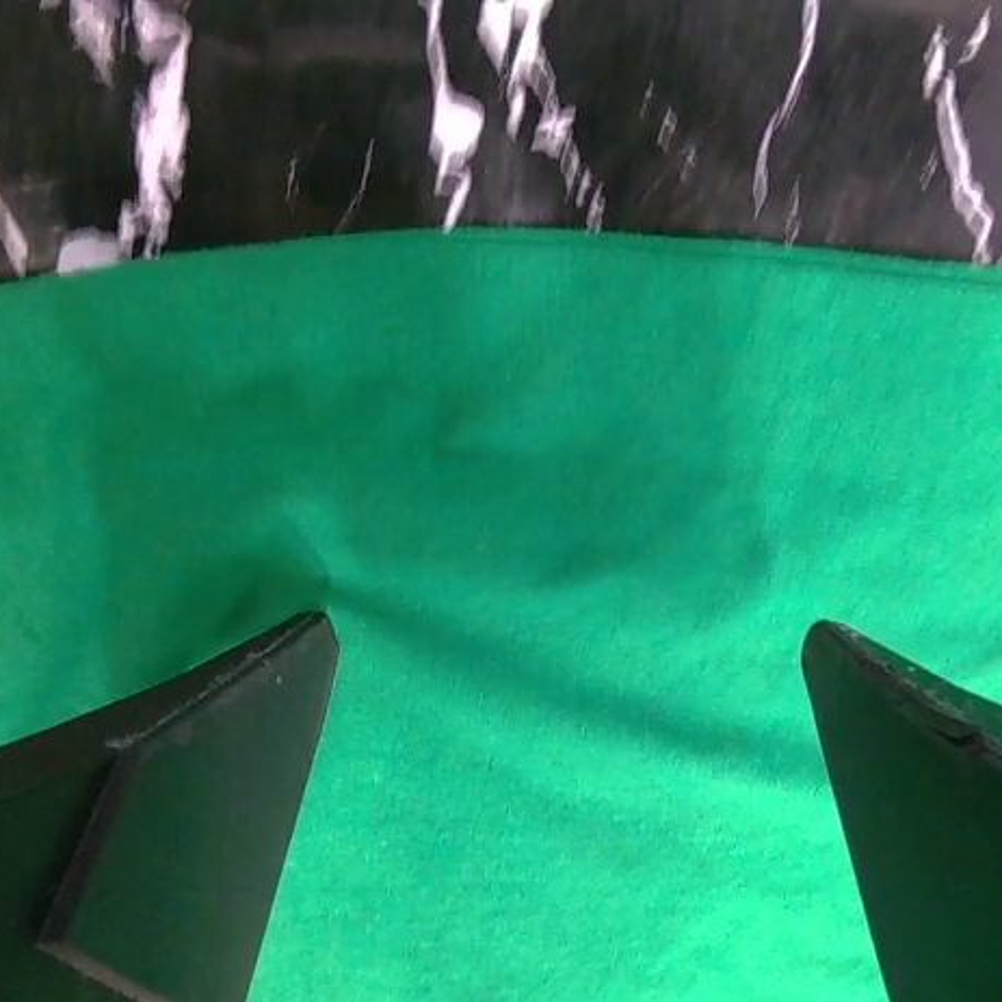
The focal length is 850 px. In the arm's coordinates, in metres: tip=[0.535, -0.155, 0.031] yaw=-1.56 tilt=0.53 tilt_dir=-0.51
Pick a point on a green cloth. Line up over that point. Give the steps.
Green cloth: pixel (574, 477)
Where the gripper would land: (548, 603)
Offset right in the image: about 0.004 m
Offset up in the image: about 0.025 m
Image right, in the arm's axes = (cos(yaw), sin(yaw)) = (cos(-1.56), sin(-1.56)) = (0.011, -1.000)
Image up, in the arm's axes = (-sin(yaw), cos(yaw)) = (1.000, 0.011)
Move = offset right * image right + offset up * image up = 0.004 * (0.011, -1.000) + 0.025 * (1.000, 0.011) = (0.025, -0.004) m
Goal = tip + move = (0.535, -0.155) + (0.025, -0.004) = (0.560, -0.159) m
Length of the move = sqrt(0.025^2 + (-0.004)^2) = 0.025 m
Lined up before moving (within 0.02 m)? 0.025 >= 0.02, so no
